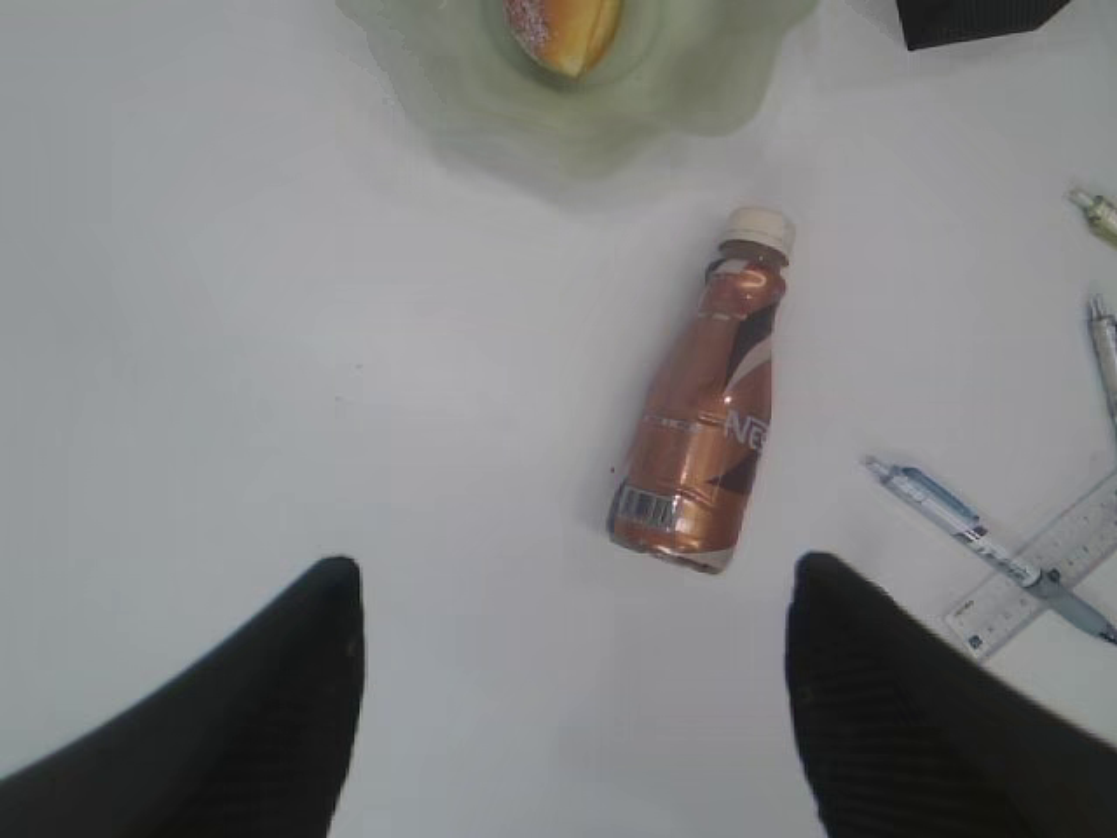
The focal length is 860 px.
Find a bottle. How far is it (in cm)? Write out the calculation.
Location: (681, 498)
Endpoints: (663, 557), (772, 211)
Size in pixels = sqrt((772 - 663)**2 + (557 - 211)**2) = 363 px
Real size ~ 16.3 cm
Depth = focal length * real size / size in pixels = 860 * 16.3 / 363 = 38.6 cm
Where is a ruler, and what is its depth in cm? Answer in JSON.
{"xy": [1075, 542], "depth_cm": 41.4}
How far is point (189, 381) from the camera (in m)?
0.41
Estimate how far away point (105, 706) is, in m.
0.40
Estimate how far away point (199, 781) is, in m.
0.07
